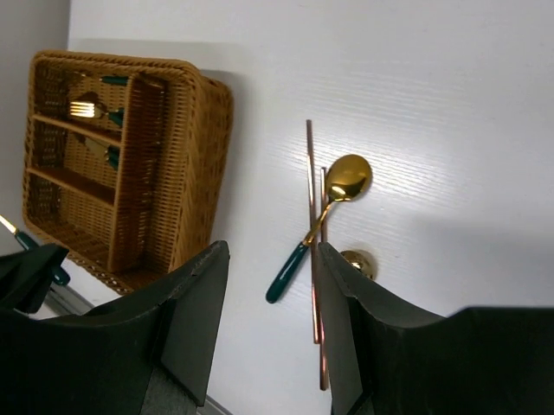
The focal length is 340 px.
(1) Locate the teal-handled utensil at pixel (61, 277) first; is the large spoon at pixel (349, 176) on its left or right side in the image?
Solution: right
(2) As seen from the wrist camera, should the shallow brown woven wicker tray at pixel (132, 222) be pushed left or right so that it lines up with the gripper?
Solution: right
(3) As seen in the frame, should the large spoon at pixel (349, 176) be carried up or down to reach the teal-handled utensil at pixel (61, 277)?
Solution: down
